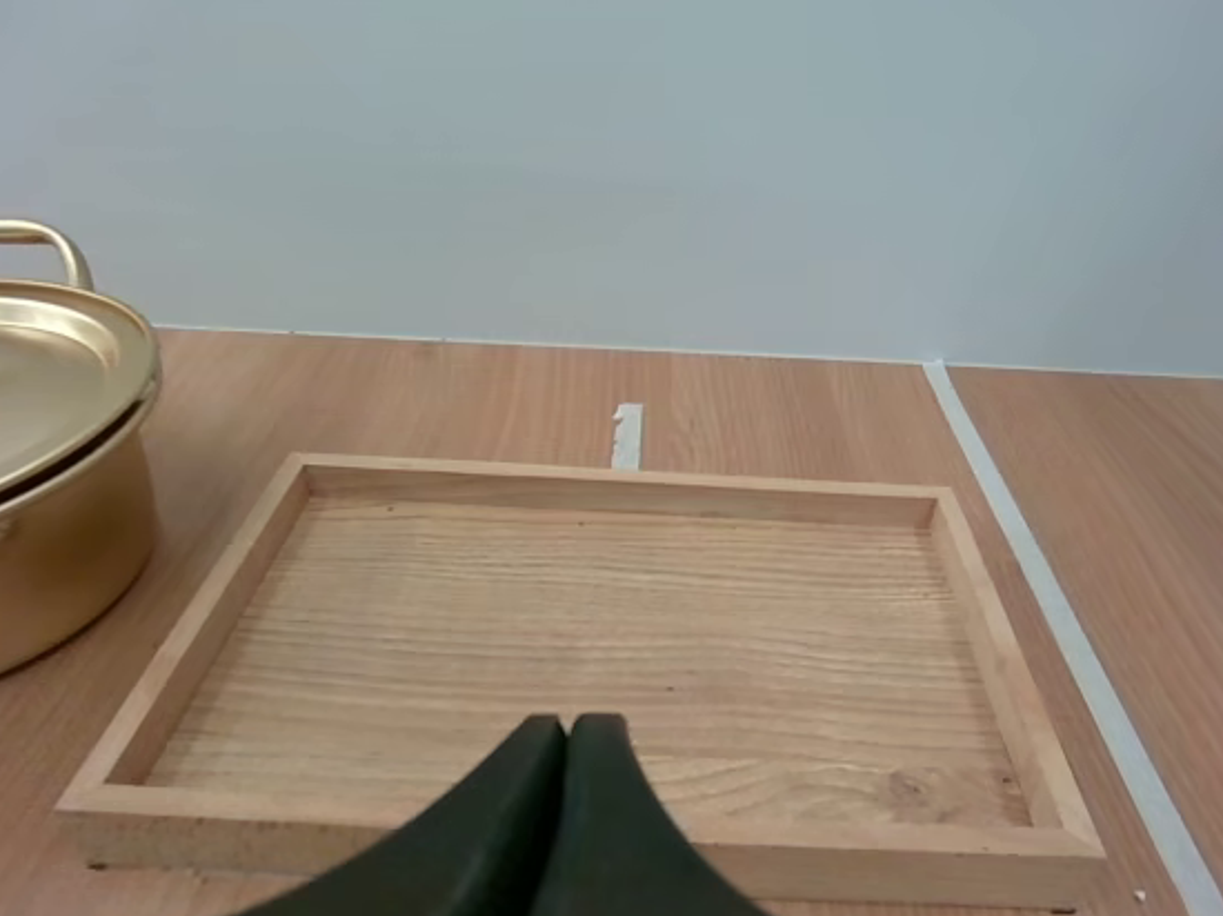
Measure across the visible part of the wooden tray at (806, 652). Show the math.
True size ≈ 26.0 cm
Opposite edges: (155, 656), (1039, 701)
Apparent size = √((1039 − 155)² + (701 − 656)²) = 885 px
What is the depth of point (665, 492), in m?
0.335
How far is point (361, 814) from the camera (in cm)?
21.4
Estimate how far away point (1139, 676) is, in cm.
29.4
